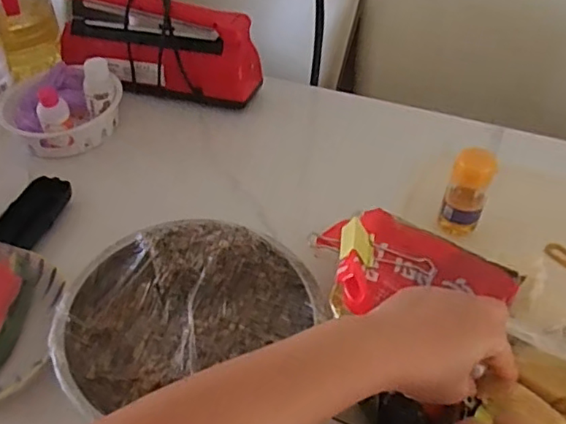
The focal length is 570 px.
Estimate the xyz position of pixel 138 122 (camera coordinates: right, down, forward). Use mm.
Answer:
(-187, -115, 713)

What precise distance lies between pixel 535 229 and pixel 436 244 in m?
0.153

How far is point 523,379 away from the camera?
0.466 meters

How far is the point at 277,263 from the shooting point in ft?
1.607

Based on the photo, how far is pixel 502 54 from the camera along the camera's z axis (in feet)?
2.921

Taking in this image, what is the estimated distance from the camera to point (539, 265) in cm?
54.6

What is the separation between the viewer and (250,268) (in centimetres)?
48.3

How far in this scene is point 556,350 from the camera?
0.453 metres

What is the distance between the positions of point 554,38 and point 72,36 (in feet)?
2.190

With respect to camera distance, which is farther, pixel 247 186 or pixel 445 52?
pixel 445 52

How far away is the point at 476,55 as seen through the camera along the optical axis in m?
0.898

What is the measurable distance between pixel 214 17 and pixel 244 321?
397mm

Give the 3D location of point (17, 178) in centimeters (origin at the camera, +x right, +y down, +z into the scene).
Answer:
(-31.5, -4.0, 63.6)

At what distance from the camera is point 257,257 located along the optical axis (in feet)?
1.590

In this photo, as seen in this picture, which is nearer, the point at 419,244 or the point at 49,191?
the point at 419,244

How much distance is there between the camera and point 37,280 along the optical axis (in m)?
0.514

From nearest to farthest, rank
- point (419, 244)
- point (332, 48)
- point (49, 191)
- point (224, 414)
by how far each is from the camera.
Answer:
point (224, 414) < point (419, 244) < point (49, 191) < point (332, 48)

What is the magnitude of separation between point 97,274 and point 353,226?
8.85 inches

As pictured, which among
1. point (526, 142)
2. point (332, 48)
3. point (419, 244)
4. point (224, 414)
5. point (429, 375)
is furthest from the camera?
point (332, 48)

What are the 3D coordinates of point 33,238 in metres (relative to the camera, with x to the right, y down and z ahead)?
(-0.273, 0.029, 0.587)

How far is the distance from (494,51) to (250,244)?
1.914 feet

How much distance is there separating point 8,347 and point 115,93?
0.350 metres
